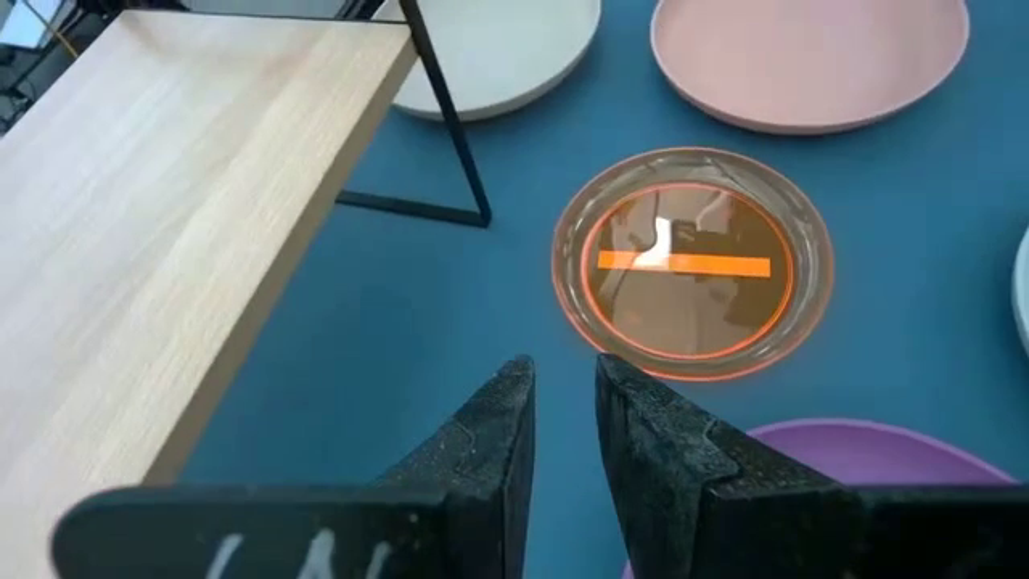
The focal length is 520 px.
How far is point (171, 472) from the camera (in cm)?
16.5
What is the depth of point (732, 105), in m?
0.356
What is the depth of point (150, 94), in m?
0.255
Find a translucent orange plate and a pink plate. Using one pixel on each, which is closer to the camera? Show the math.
Translucent orange plate: pixel (692, 266), depth ≈ 31.1 cm
Pink plate: pixel (795, 66), depth ≈ 36.3 cm
Depths: 31.1 < 36.3
Closer to the camera: translucent orange plate
